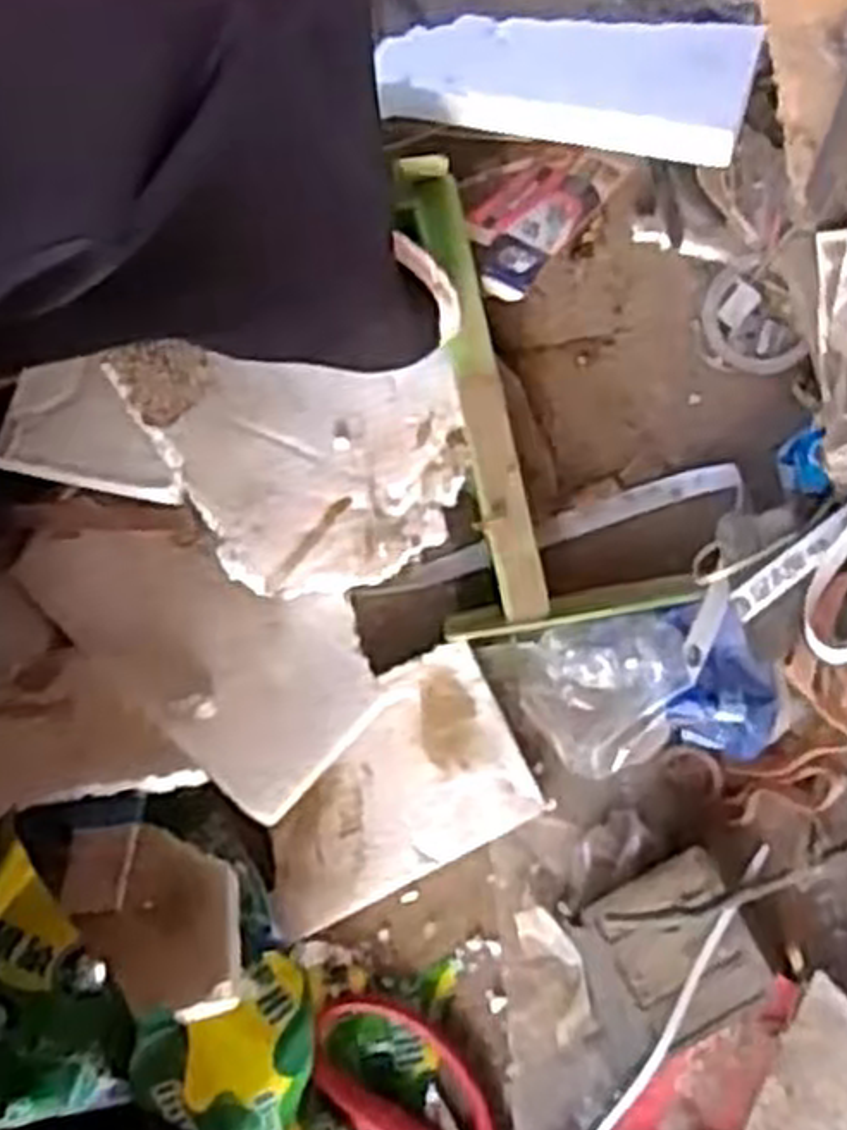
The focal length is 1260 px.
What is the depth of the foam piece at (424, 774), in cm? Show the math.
Edges: (274, 899), (529, 766)
Physical span ≈ 12.7 cm
Apparent span = √((529 − 274)² + (899 − 766)²) = 288 px
Distance = focal length × physical span / apparent span = 1260 × 12.7 / 288 = 55.6 cm
